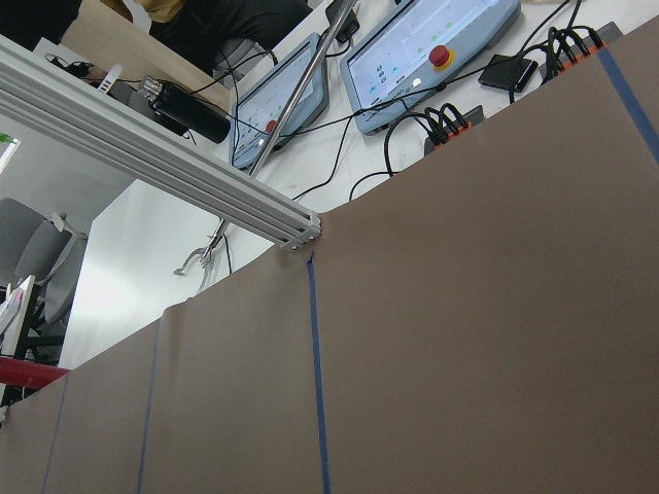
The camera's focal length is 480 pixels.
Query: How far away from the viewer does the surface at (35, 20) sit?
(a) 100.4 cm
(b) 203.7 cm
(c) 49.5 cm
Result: (a) 100.4 cm
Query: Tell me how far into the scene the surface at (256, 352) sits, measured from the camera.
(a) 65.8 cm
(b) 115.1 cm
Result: (a) 65.8 cm
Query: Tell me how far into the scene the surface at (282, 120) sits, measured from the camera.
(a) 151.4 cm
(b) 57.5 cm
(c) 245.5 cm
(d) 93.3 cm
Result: (d) 93.3 cm
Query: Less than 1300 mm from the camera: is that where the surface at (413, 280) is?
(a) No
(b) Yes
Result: (b) Yes
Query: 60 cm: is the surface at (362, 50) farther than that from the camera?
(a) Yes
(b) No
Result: (a) Yes
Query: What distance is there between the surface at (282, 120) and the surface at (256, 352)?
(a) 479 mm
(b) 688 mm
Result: (a) 479 mm
